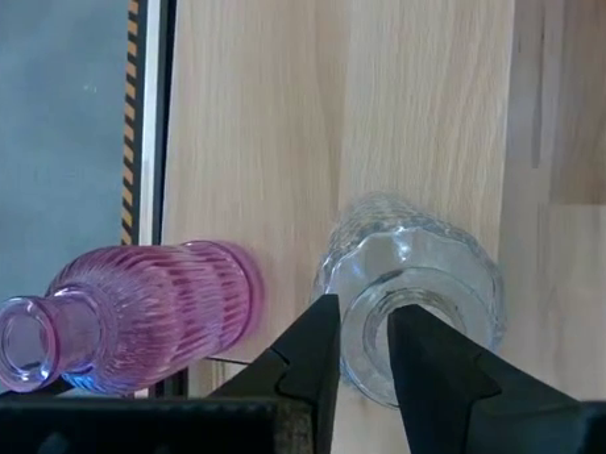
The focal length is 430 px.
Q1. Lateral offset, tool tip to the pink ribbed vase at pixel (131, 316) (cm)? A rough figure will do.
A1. 8 centimeters to the left, approximately.

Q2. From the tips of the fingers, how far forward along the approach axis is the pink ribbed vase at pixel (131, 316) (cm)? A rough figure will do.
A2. Around 4 centimeters forward.

